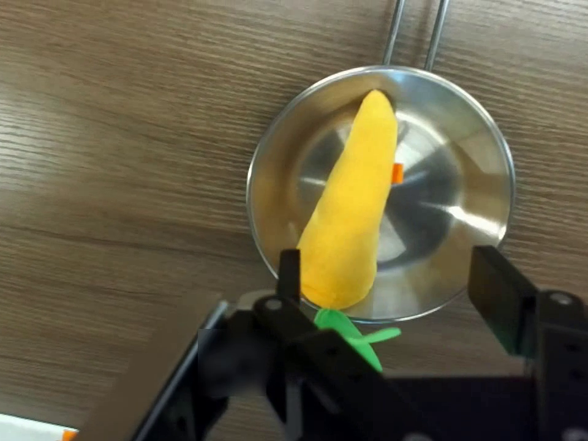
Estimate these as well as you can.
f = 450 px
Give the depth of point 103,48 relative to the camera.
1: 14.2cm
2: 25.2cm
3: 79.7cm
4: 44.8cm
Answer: 2
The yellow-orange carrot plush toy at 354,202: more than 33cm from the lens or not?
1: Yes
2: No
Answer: 2
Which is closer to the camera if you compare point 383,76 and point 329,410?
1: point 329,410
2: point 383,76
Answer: 1
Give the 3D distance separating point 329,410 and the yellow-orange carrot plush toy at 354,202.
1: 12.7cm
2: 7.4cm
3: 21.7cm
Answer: 1
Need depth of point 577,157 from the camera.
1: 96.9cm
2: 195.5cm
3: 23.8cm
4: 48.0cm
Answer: 3
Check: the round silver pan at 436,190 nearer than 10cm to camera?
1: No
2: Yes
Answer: 1
